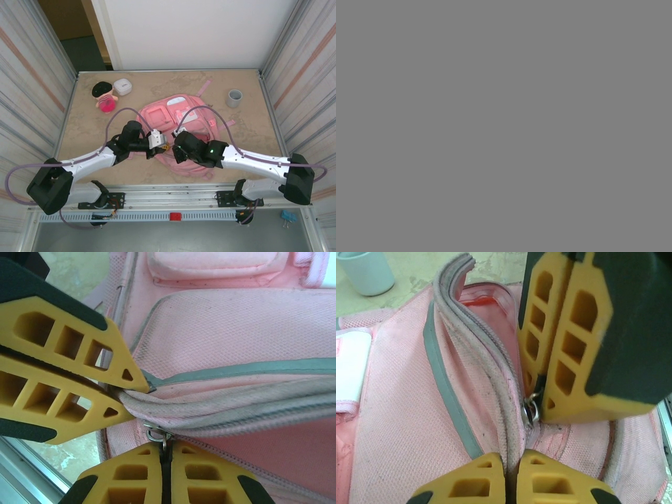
I'd like the distance from the camera to the spot at (x=588, y=484).
A: 2.5 in B: 6.6 in C: 4.1 in
Answer: A: 2.5 in
I'd like the distance from the camera to the spot at (x=394, y=412).
A: 4.2 in B: 6.3 in
Answer: B: 6.3 in
I'd like the distance from the camera to the spot at (x=400, y=489).
A: 4.9 in B: 17.8 in C: 9.4 in
Answer: A: 4.9 in
I'd like the distance from the camera to the spot at (x=498, y=280).
A: 50.6 in B: 86.5 in C: 29.6 in D: 17.3 in
Answer: D: 17.3 in
